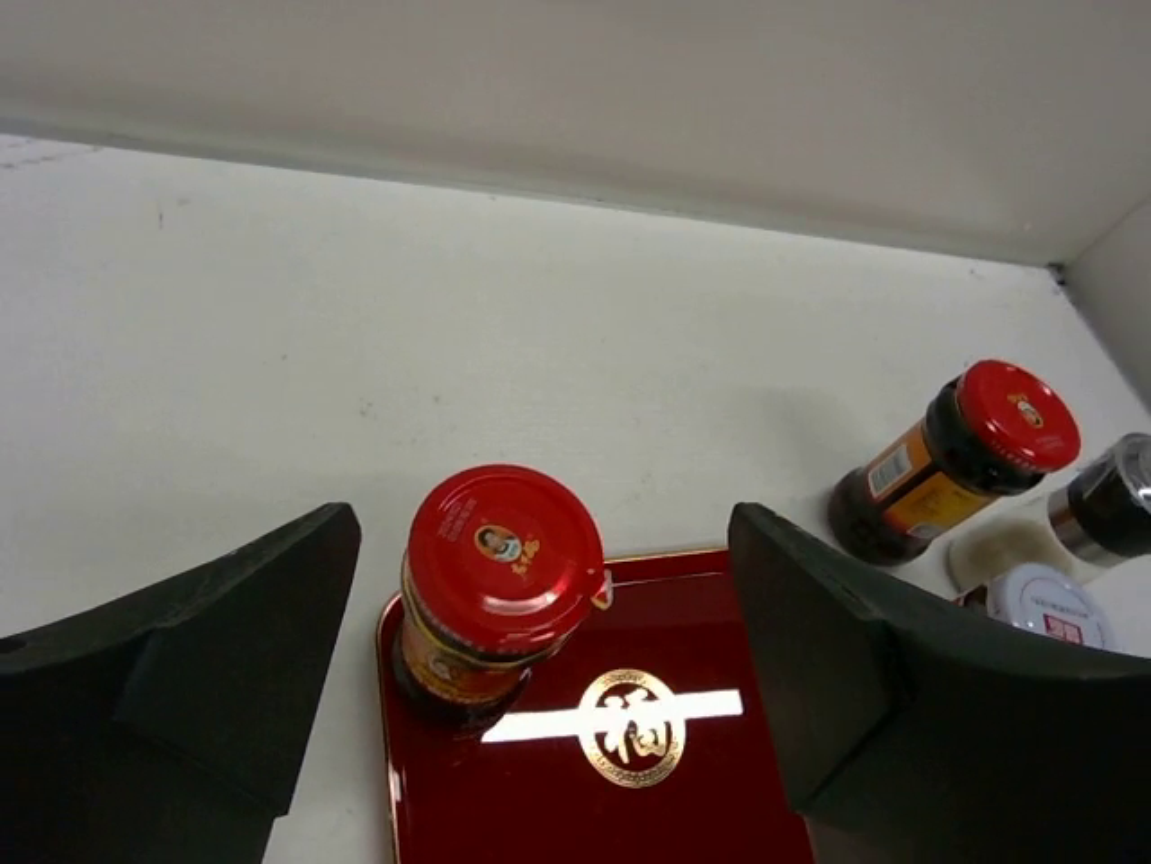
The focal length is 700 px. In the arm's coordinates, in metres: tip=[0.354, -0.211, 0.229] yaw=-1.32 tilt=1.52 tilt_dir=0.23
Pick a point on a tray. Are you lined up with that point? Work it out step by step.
Tray: pixel (644, 774)
Going straight down, the gripper lands at: (469, 651)
Error right in the picture ~ 0.108 m
Error up in the picture ~ -0.006 m
Picture right, in the arm's axes = (cos(yaw), sin(yaw)) = (cos(-1.32), sin(-1.32)) = (0.248, -0.969)
Picture up, in the arm's axes = (-sin(yaw), cos(yaw)) = (0.969, 0.248)
Move = error right * picture right + error up * picture up = 0.108 * (0.248, -0.969) + (-0.006) * (0.969, 0.248) = (0.021, -0.106) m
Target = tip + move = (0.354, -0.211) + (0.021, -0.106) = (0.375, -0.317) m
Distance to move = sqrt(0.021**2 + (-0.106)**2) = 0.108 m
Lined up (within 0.02 m)? 0.108 >= 0.02, so no
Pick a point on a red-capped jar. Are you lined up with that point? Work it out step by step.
Red-capped jar: pixel (997, 431)
Going straight down, the gripper lands at: (469, 651)
Error right in the picture ~ 0.246 m
Error up in the picture ~ 0.128 m
Picture right, in the arm's axes = (cos(yaw), sin(yaw)) = (cos(-1.32), sin(-1.32)) = (0.248, -0.969)
Picture up, in the arm's axes = (-sin(yaw), cos(yaw)) = (0.969, 0.248)
Move = error right * picture right + error up * picture up = 0.246 * (0.248, -0.969) + 0.128 * (0.969, 0.248) = (0.185, -0.207) m
Target = tip + move = (0.354, -0.211) + (0.185, -0.207) = (0.539, -0.418) m
Distance to move = sqrt(0.185**2 + (-0.207)**2) = 0.278 m
Lined up (within 0.02 m)? 0.278 >= 0.02, so no
